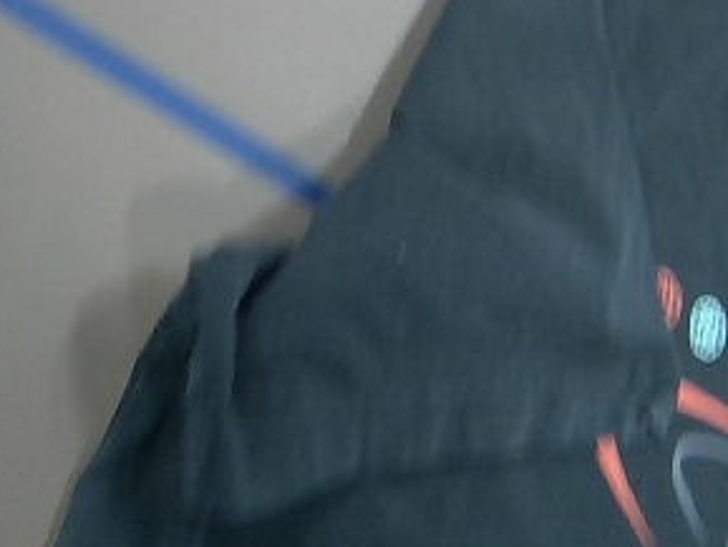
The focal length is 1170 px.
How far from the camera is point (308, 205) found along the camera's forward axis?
367 millimetres

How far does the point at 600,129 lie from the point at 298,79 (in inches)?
4.54

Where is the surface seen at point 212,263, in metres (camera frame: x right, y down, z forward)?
(-0.045, -0.003, 0.349)

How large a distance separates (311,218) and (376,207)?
0.021m

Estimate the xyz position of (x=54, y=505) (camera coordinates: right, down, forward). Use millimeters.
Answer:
(-86, 64, 322)

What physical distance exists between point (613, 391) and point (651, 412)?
0.018 meters

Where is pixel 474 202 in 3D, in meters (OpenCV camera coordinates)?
(0.037, -0.023, 0.390)

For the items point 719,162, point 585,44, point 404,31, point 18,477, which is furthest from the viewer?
point 719,162

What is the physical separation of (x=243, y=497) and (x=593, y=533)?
0.131 meters

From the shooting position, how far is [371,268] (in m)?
0.369

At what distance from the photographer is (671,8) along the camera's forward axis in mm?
443

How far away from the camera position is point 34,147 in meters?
0.329

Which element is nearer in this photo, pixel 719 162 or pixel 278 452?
pixel 278 452

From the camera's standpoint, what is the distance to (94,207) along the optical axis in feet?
1.101

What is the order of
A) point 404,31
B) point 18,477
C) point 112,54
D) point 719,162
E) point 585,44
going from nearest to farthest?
1. point 18,477
2. point 112,54
3. point 404,31
4. point 585,44
5. point 719,162

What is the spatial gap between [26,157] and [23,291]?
0.038m

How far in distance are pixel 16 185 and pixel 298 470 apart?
119 millimetres

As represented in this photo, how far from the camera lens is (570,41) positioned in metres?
0.412

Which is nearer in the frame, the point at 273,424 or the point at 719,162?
the point at 273,424

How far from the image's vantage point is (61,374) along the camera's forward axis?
327 millimetres

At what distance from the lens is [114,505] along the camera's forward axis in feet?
1.081

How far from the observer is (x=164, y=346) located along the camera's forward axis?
341 millimetres
